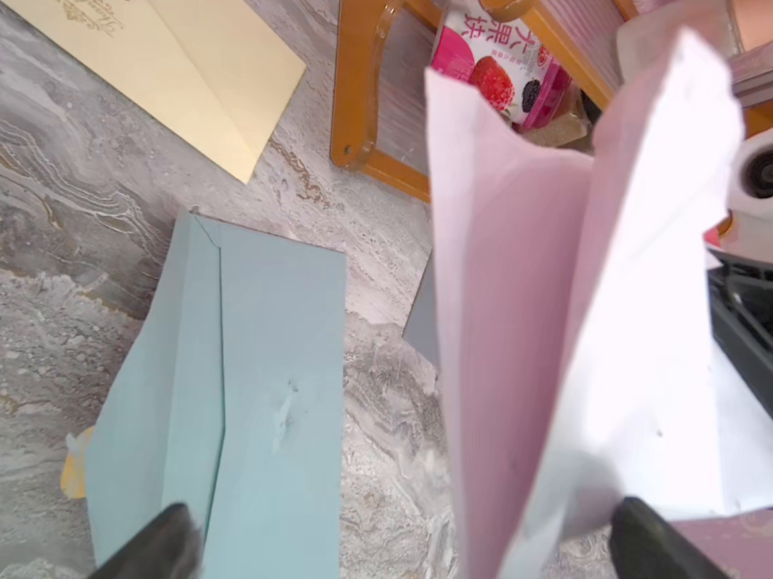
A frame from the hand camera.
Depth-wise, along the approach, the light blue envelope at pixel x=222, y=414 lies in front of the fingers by 125 millimetres.
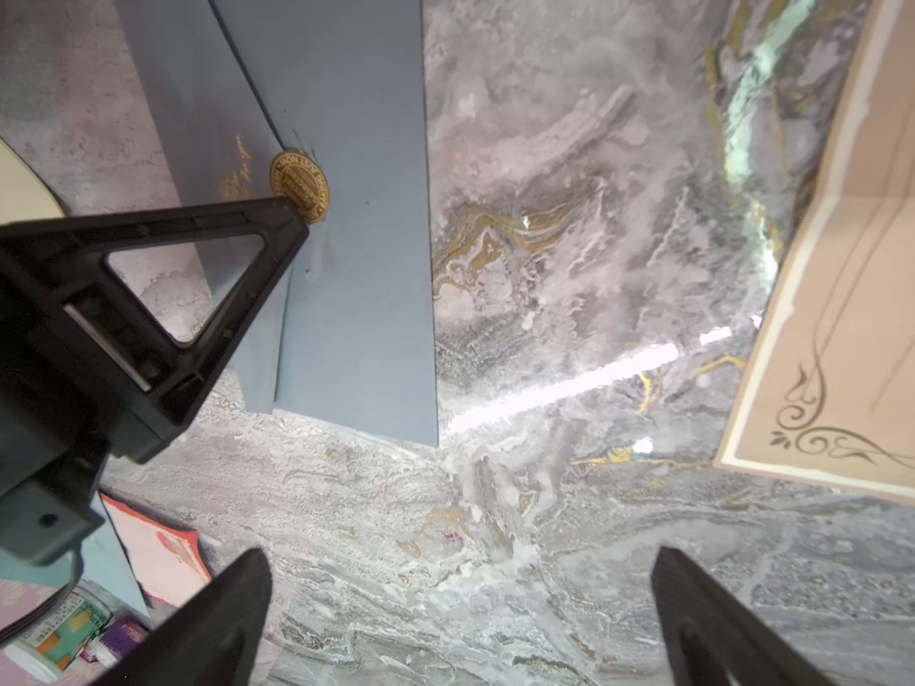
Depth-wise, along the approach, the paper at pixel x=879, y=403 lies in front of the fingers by 43 millimetres.
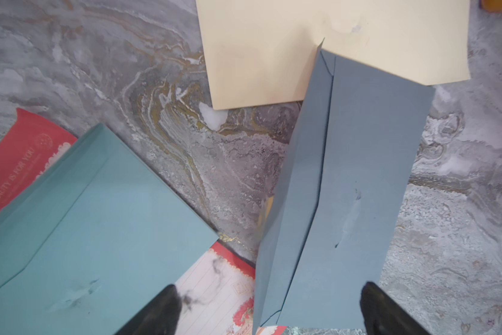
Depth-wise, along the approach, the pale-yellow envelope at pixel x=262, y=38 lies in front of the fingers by 112 millimetres.
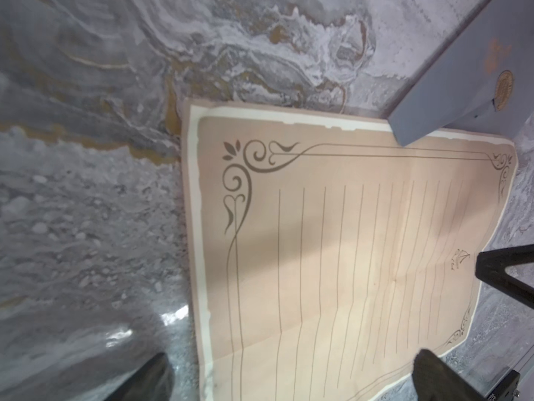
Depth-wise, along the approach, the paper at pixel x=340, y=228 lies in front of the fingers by 54 millimetres.
